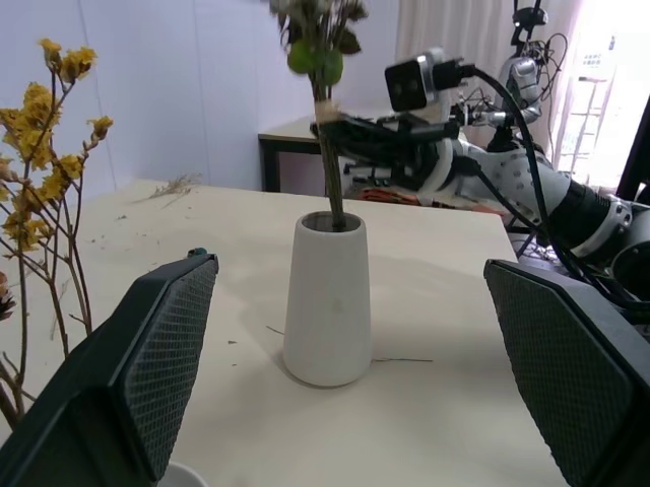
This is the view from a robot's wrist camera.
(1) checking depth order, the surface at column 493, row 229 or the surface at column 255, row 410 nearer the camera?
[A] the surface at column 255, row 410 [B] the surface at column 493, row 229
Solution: A
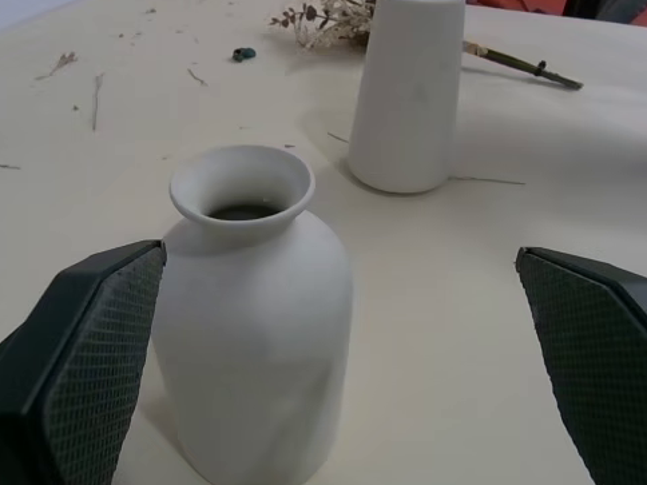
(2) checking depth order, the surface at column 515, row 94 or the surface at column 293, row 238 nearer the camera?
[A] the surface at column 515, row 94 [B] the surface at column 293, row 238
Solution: B
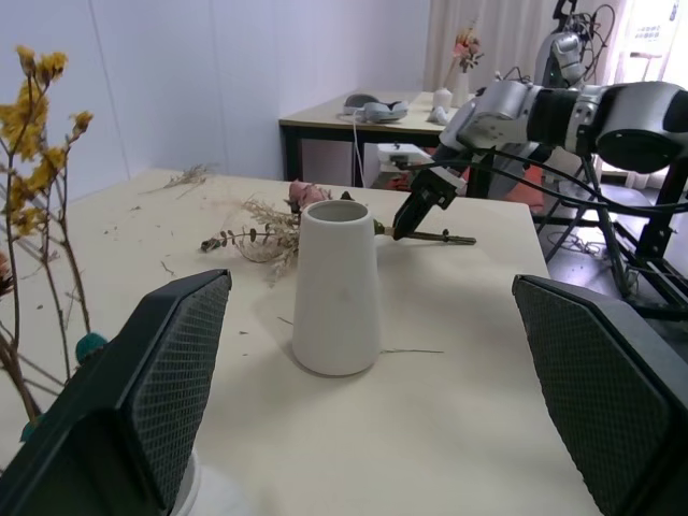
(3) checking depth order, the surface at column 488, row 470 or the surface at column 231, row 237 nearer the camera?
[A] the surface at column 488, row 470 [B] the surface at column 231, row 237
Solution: A
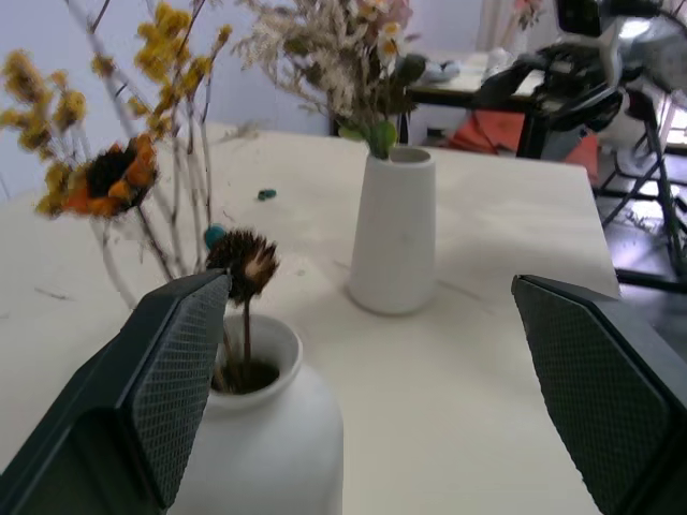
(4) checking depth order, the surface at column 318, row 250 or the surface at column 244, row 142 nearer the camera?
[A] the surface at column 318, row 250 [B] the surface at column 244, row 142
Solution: A
